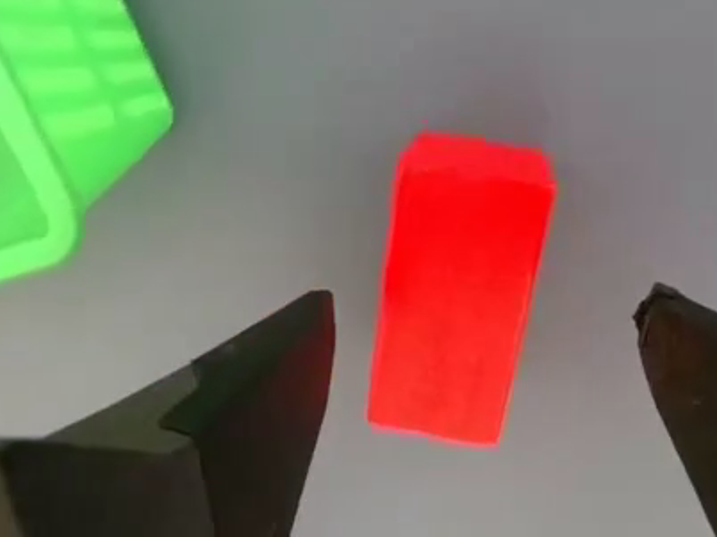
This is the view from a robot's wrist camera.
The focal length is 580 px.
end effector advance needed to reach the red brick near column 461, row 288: 1 cm
